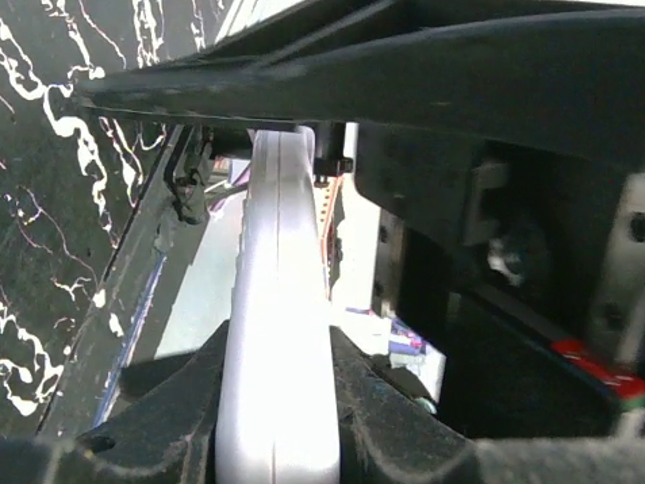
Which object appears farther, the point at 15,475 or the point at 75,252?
the point at 75,252

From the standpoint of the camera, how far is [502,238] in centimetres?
15.2

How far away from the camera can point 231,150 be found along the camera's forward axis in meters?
0.57

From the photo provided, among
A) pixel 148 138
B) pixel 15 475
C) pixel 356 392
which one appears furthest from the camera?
pixel 148 138

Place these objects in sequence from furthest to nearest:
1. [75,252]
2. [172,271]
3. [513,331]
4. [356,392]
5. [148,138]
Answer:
1. [172,271]
2. [148,138]
3. [75,252]
4. [513,331]
5. [356,392]

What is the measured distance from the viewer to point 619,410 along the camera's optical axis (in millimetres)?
119

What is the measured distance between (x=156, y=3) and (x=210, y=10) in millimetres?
118

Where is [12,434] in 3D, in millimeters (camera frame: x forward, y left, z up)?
(325, 180, -112)

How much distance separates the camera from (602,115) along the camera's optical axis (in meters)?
0.10

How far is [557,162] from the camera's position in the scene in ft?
0.44

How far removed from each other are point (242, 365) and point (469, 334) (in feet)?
0.28

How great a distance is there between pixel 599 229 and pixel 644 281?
1.4 centimetres

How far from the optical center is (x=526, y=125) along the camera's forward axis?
0.10 meters

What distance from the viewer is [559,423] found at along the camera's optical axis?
0.13 meters

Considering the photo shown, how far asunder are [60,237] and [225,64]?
0.840 feet

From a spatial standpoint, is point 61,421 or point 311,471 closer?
point 311,471

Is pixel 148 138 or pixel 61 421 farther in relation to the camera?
pixel 148 138

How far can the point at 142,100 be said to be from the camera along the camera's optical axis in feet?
0.41

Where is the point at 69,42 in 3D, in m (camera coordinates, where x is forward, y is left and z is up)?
(0.340, 0.150, 0.118)

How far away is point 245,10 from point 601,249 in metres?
0.60

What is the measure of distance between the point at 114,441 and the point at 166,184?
1.464 ft

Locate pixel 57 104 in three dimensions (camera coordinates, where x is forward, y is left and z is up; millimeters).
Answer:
(334, 155, 80)

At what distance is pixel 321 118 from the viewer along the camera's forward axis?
12.0 centimetres
